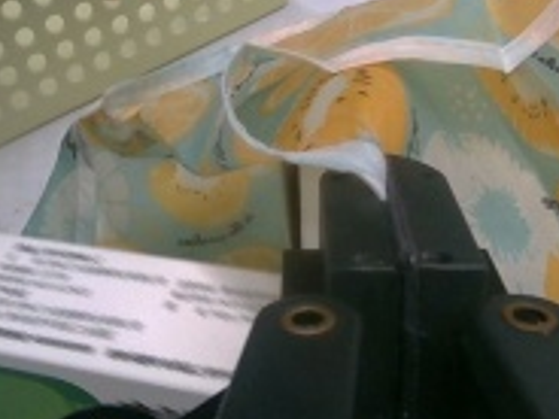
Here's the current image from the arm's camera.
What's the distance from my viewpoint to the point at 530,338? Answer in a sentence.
The camera is separated from the point at 530,338 by 6.8 cm.

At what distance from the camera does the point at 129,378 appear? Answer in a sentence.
In camera coordinates, the point at 129,378 has a depth of 10.2 cm.

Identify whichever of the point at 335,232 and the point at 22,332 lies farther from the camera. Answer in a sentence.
Comparing the point at 335,232 with the point at 22,332, the object at greater depth is the point at 22,332.

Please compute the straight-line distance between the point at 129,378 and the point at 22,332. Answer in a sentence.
The segment joining the point at 129,378 and the point at 22,332 has a length of 4.0 cm.

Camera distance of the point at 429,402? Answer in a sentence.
The point at 429,402 sits 8.1 cm from the camera.

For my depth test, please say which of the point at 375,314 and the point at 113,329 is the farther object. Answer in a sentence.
Of the point at 375,314 and the point at 113,329, the one farther from the camera is the point at 113,329.

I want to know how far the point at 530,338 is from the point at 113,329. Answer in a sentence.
Measured point to point, the point at 530,338 and the point at 113,329 are 7.0 cm apart.

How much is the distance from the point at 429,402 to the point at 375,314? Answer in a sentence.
Measured in 3D, the distance from the point at 429,402 to the point at 375,314 is 1.3 cm.

